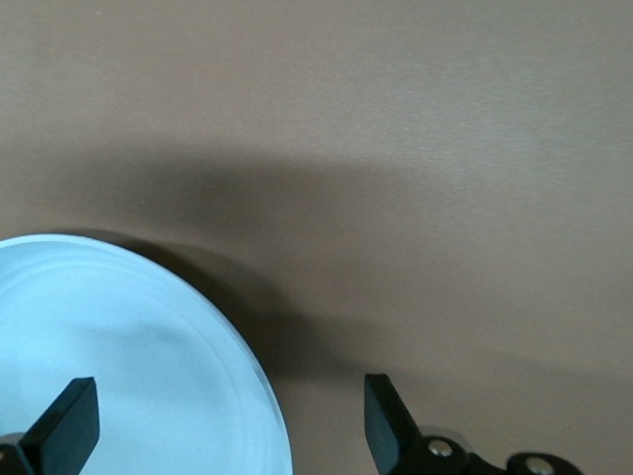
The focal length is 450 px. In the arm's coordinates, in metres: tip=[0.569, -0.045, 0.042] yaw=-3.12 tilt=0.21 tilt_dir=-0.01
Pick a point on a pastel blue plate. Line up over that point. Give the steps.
Pastel blue plate: pixel (36, 311)
Where the gripper would land: (247, 355)
Gap right in the picture ≈ -0.111 m
Gap up in the picture ≈ 0.009 m
Picture right, in the arm's axes = (cos(yaw), sin(yaw)) = (cos(-3.12), sin(-3.12)) = (-1.000, -0.022)
Picture up, in the arm's axes = (-sin(yaw), cos(yaw)) = (0.022, -1.000)
Move = gap right × picture right + gap up × picture up = -0.111 × (-1.000, -0.022) + 0.009 × (0.022, -1.000) = (0.111, -0.007) m
Target = tip + move = (0.569, -0.045) + (0.111, -0.007) = (0.680, -0.052) m
Length of the move = √(0.111² + (-0.007)²) = 0.111 m
Lined up before moving (within 0.02 m)? 0.111 ≥ 0.02, so no
